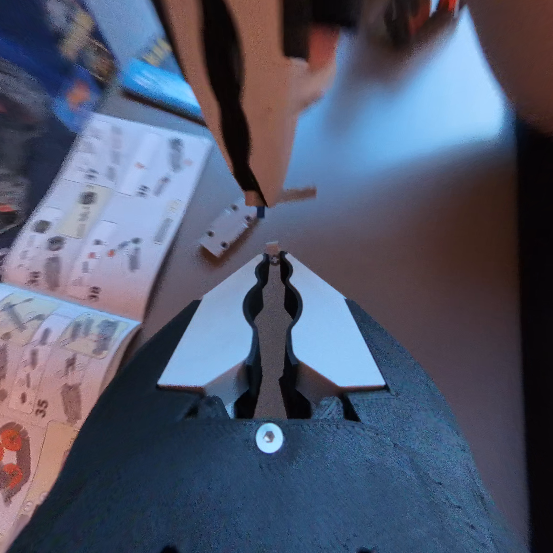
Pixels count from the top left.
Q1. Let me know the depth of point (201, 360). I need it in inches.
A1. around 2.8 in

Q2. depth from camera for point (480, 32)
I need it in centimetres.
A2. around 19.2 cm

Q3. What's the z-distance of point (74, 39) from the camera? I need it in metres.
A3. around 0.197 m

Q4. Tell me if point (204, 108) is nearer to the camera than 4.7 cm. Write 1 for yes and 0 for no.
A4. 0

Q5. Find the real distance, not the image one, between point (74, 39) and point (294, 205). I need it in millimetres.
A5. around 233 mm

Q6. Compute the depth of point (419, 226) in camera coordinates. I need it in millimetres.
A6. around 215 mm

